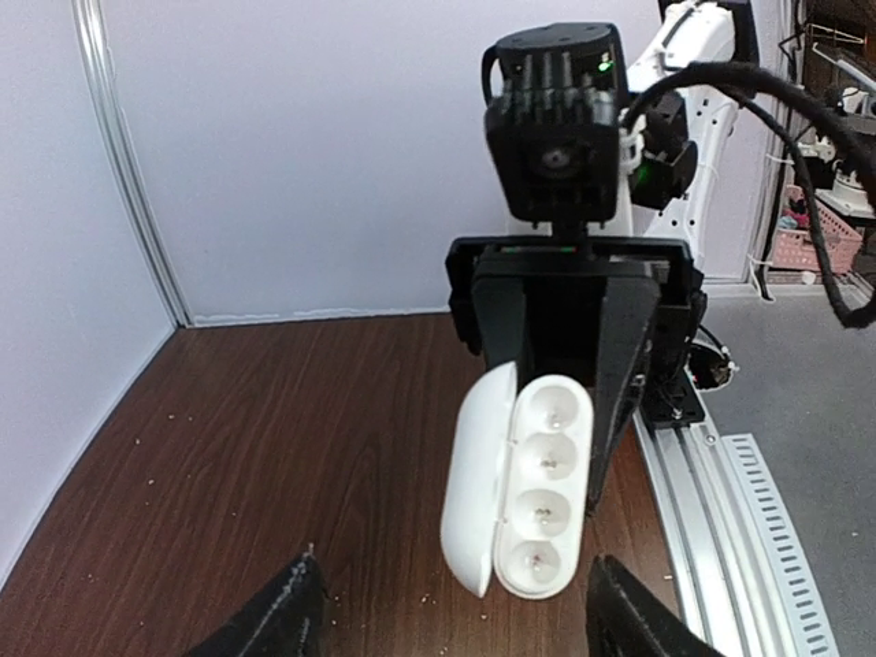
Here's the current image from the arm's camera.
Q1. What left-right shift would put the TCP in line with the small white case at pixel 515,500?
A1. right: 1.7 centimetres

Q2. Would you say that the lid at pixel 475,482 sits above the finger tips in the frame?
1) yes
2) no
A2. 1

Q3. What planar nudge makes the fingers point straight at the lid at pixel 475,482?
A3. right: 0.5 centimetres / up: 0.5 centimetres

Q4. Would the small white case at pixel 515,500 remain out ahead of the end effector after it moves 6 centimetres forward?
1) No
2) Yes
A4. 1

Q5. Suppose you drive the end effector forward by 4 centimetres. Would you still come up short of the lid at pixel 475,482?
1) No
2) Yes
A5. 1

